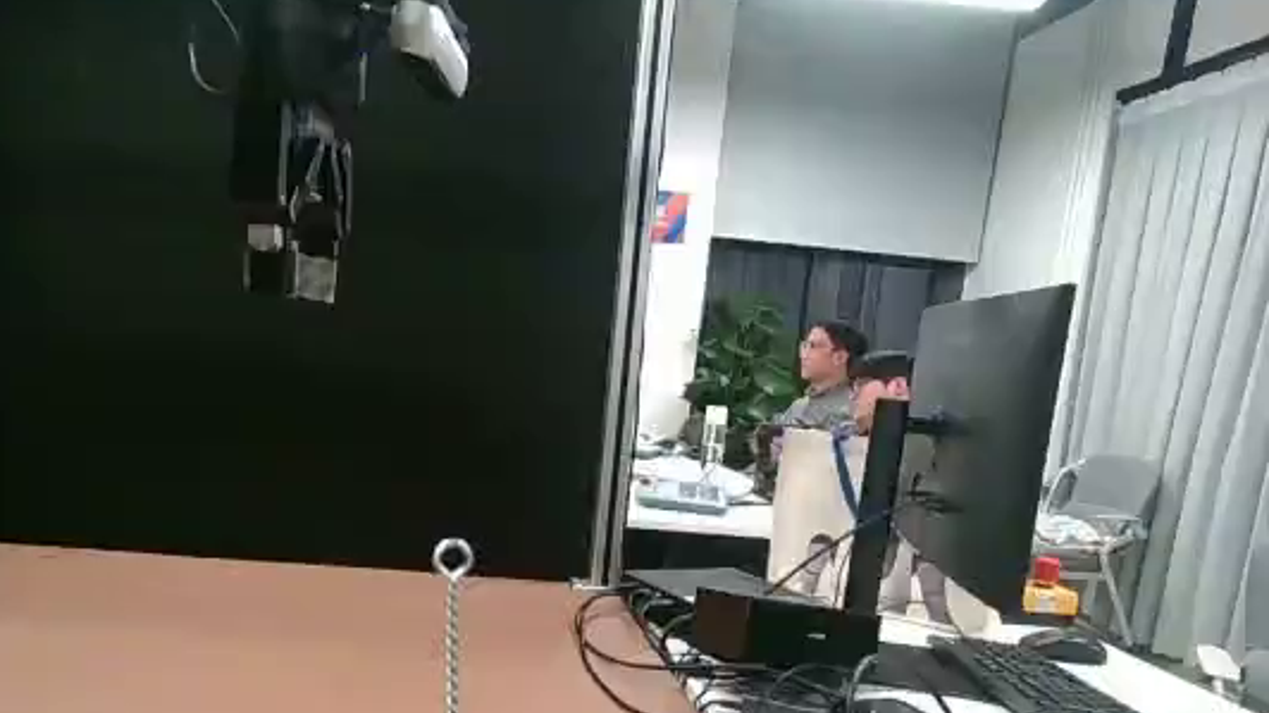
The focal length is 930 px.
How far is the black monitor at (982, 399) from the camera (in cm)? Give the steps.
Actual size: about 31.6 cm
Edge pixels: (952, 581), (1000, 297)
Size in the image = sqrt((1000 - 952)^2 + (581 - 297)^2) = 288 px
Distance from the camera = focal length * actual size / size in the image = 930 * 31.6 / 288 = 102.0 cm
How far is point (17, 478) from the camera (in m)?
1.324
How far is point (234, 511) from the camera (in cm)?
134.8
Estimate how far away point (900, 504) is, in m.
1.173
